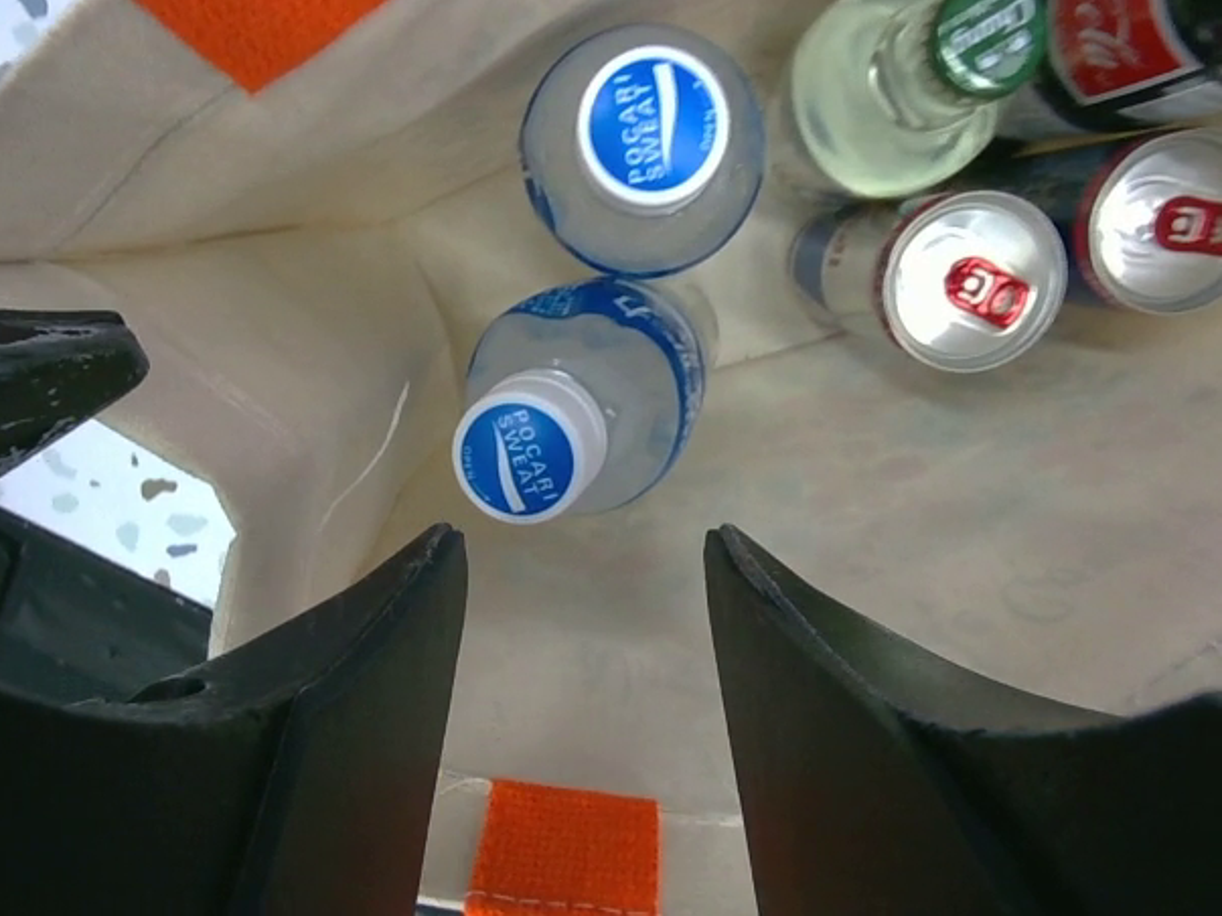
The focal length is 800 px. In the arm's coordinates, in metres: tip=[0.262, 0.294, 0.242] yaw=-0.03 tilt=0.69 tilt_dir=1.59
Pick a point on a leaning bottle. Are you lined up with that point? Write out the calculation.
Leaning bottle: at (570, 416)
Going straight down, the gripper lands at: (588, 503)
Error right in the picture ≈ -0.004 m
Error up in the picture ≈ 0.020 m
Picture right, in the arm's axes = (cos(yaw), sin(yaw)) = (cos(-0.03), sin(-0.03)) = (1.000, -0.030)
Picture up, in the arm's axes = (-sin(yaw), cos(yaw)) = (0.030, 1.000)
Move = error right × picture right + error up × picture up = -0.004 × (1.000, -0.030) + 0.020 × (0.030, 1.000) = (-0.003, 0.020) m
Goal = tip + move = (0.262, 0.294) + (-0.003, 0.020) = (0.259, 0.314) m
Length of the move = √((-0.003)² + 0.020²) = 0.02022 m
Lined up (within 0.02 m)? 0.02022 ≥ 0.02, so no
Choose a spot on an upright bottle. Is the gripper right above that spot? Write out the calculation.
Upright bottle: at (645, 142)
Going straight down, the gripper lands at: (588, 503)
Error right in the picture ≈ 0.011 m
Error up in the picture ≈ 0.073 m
Picture right, in the arm's axes = (cos(yaw), sin(yaw)) = (cos(-0.03), sin(-0.03)) = (1.000, -0.030)
Picture up, in the arm's axes = (-sin(yaw), cos(yaw)) = (0.030, 1.000)
Move = error right × picture right + error up × picture up = 0.011 × (1.000, -0.030) + 0.073 × (0.030, 1.000) = (0.013, 0.073) m
Goal = tip + move = (0.262, 0.294) + (0.013, 0.073) = (0.275, 0.367) m
Length of the move = √(0.013² + 0.073²) = 0.074 m
Lined up (within 0.02 m)? 0.074 ≥ 0.02, so no
